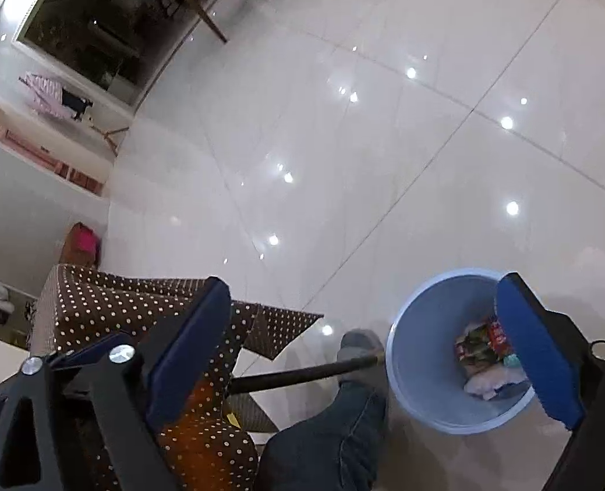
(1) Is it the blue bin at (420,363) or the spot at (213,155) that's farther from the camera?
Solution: The spot at (213,155).
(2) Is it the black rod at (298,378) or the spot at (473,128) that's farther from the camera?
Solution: The spot at (473,128).
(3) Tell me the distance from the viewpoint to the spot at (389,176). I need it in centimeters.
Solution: About 98.6 centimeters.
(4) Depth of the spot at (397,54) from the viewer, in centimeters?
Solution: About 111.4 centimeters.
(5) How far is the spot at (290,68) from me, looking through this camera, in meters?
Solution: About 1.608 meters.
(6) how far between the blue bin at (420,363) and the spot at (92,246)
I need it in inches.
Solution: About 129.4 inches.
